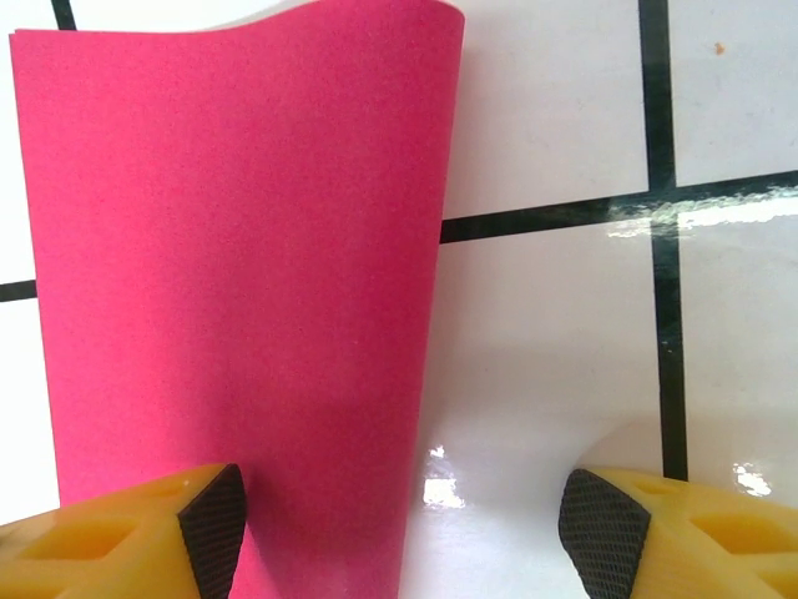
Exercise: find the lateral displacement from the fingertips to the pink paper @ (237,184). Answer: left by 0.030 metres
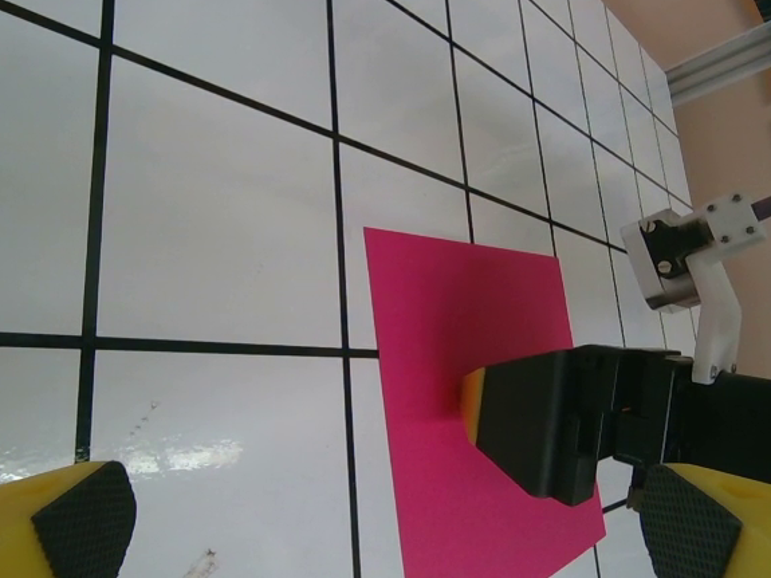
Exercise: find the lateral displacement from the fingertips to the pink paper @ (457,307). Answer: right by 0.039 metres
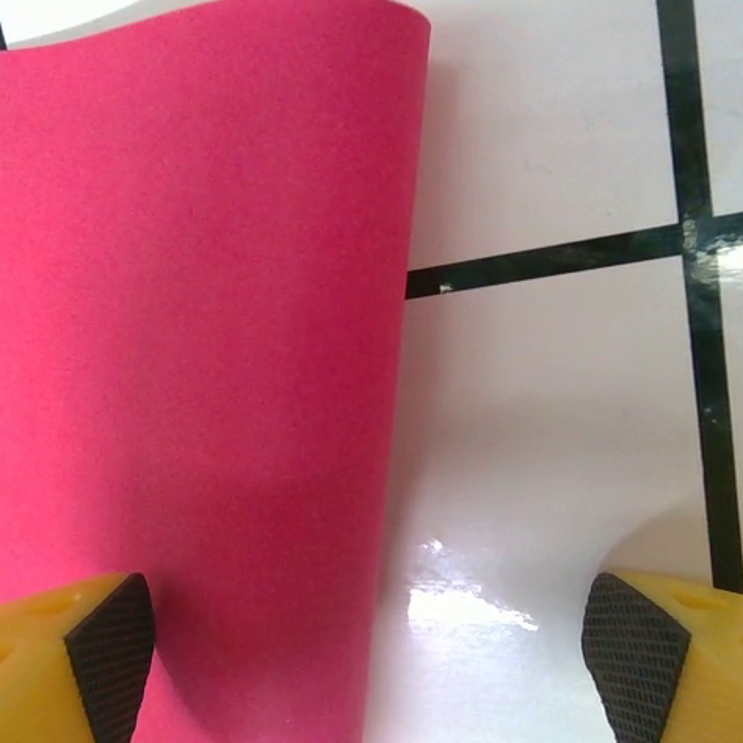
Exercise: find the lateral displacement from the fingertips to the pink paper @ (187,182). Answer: left by 0.024 metres
